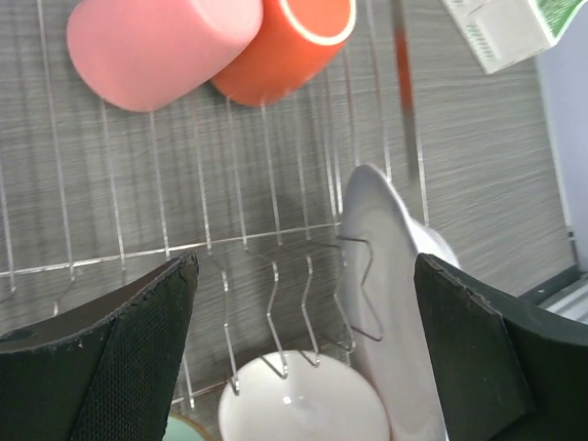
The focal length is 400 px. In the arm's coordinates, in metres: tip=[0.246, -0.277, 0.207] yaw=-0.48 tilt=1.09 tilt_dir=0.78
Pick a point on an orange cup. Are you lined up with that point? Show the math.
Orange cup: at (310, 6)
Where the gripper would land if lowered straight down: (186, 263)
Error right in the picture ~ 0.036 m
Error up in the picture ~ 0.152 m
Picture right, in the arm's axes = (cos(yaw), sin(yaw)) = (cos(-0.48), sin(-0.48)) = (0.887, -0.462)
Picture up, in the arm's axes = (-sin(yaw), cos(yaw)) = (0.462, 0.887)
Move = error right * picture right + error up * picture up = 0.036 * (0.887, -0.462) + 0.152 * (0.462, 0.887) = (0.102, 0.118) m
Goal = tip + move = (0.246, -0.277) + (0.102, 0.118) = (0.348, -0.159) m
Length of the move = sqrt(0.102**2 + 0.118**2) = 0.156 m
Lined up (within 0.02 m)? 0.156 >= 0.02, so no
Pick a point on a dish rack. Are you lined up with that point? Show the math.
Dish rack: at (103, 191)
Where the gripper would land if lowered straight down: (186, 263)
Error right in the picture ~ -0.062 m
Error up in the picture ~ 0.051 m
Picture right, in the arm's axes = (cos(yaw), sin(yaw)) = (cos(-0.48), sin(-0.48)) = (0.887, -0.462)
Picture up, in the arm's axes = (-sin(yaw), cos(yaw)) = (0.462, 0.887)
Move = error right * picture right + error up * picture up = -0.062 * (0.887, -0.462) + 0.051 * (0.462, 0.887) = (-0.031, 0.074) m
Goal = tip + move = (0.246, -0.277) + (-0.031, 0.074) = (0.215, -0.203) m
Length of the move = sqrt((-0.031)**2 + 0.074**2) = 0.080 m
Lined up (within 0.02 m)? 0.080 >= 0.02, so no
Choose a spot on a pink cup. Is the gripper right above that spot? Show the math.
Pink cup: at (161, 27)
Where the gripper would land if lowered straight down: (186, 263)
Error right in the picture ~ -0.045 m
Error up in the picture ~ 0.117 m
Picture right, in the arm's axes = (cos(yaw), sin(yaw)) = (cos(-0.48), sin(-0.48)) = (0.887, -0.462)
Picture up, in the arm's axes = (-sin(yaw), cos(yaw)) = (0.462, 0.887)
Move = error right * picture right + error up * picture up = -0.045 * (0.887, -0.462) + 0.117 * (0.462, 0.887) = (0.014, 0.125) m
Goal = tip + move = (0.246, -0.277) + (0.014, 0.125) = (0.260, -0.152) m
Length of the move = sqrt(0.014**2 + 0.125**2) = 0.126 m
Lined up (within 0.02 m)? 0.126 >= 0.02, so no
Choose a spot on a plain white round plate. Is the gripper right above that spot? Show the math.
Plain white round plate: at (321, 411)
Where the gripper would land if lowered straight down: (186, 263)
Error right in the picture ~ 0.085 m
Error up in the picture ~ -0.107 m
Picture right, in the arm's axes = (cos(yaw), sin(yaw)) = (cos(-0.48), sin(-0.48)) = (0.887, -0.462)
Picture up, in the arm's axes = (-sin(yaw), cos(yaw)) = (0.462, 0.887)
Move = error right * picture right + error up * picture up = 0.085 * (0.887, -0.462) + (-0.107) * (0.462, 0.887) = (0.026, -0.134) m
Goal = tip + move = (0.246, -0.277) + (0.026, -0.134) = (0.272, -0.411) m
Length of the move = sqrt(0.026**2 + (-0.134)**2) = 0.136 m
Lined up (within 0.02 m)? 0.136 >= 0.02, so no
